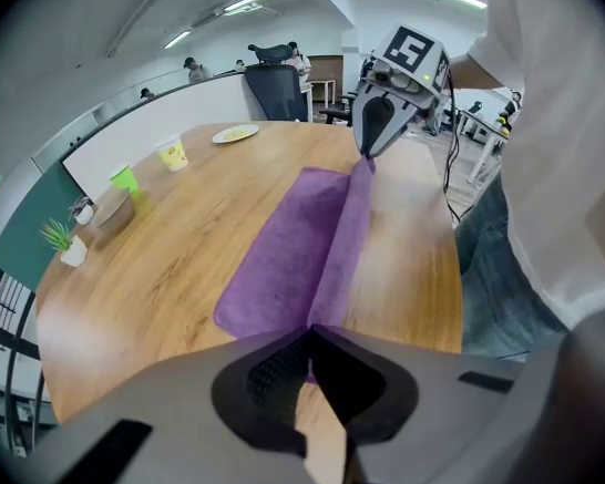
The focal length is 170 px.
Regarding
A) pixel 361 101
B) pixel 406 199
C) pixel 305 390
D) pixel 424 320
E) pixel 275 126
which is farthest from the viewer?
pixel 275 126

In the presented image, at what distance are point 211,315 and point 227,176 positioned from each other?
27.5cm

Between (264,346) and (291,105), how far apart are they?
5.058 feet

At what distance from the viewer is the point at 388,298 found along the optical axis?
15.9cm

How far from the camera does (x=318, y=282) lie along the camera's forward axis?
17.5 cm

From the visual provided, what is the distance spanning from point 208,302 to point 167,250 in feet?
0.403

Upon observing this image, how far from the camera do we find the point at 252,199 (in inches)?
10.51

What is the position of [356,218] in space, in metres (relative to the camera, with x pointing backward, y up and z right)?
(-0.207, 0.030, 0.069)

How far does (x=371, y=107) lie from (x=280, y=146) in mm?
246

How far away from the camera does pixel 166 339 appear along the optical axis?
141 mm

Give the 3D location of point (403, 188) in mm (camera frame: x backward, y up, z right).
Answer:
(-269, 99, 185)

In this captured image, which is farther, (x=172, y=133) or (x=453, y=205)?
(x=453, y=205)

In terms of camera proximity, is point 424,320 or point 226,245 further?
point 226,245

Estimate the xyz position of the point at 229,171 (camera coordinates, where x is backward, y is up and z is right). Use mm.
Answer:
(-334, 155, -159)

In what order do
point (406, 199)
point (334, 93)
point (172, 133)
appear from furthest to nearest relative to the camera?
point (334, 93), point (172, 133), point (406, 199)

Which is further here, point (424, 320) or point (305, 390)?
point (424, 320)

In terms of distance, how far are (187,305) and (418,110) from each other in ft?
1.286

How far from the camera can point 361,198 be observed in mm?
224

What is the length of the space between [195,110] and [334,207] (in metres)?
0.943

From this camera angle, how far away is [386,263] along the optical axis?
185 millimetres

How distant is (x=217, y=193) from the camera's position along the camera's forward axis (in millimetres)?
288

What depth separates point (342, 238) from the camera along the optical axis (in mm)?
192

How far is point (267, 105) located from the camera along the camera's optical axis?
953 mm
